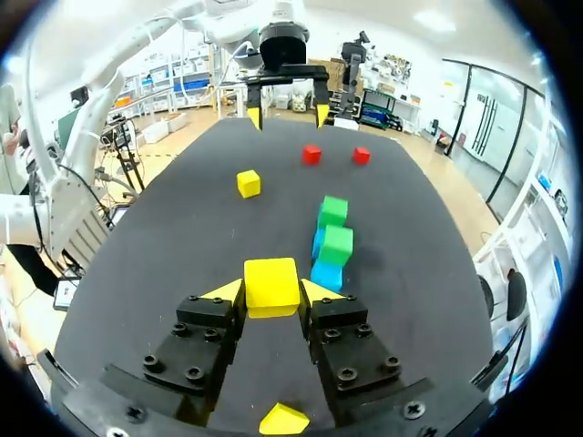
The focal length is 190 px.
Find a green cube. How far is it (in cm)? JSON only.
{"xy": [334, 250], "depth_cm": 18.2}
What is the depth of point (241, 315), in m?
0.085
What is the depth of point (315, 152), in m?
0.391
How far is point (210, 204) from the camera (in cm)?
30.2
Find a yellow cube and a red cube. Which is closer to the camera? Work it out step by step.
Yellow cube: at (248, 179), depth ≈ 30.3 cm
Red cube: at (312, 154), depth ≈ 39.1 cm
Comparison: 30.3 < 39.1
Answer: yellow cube
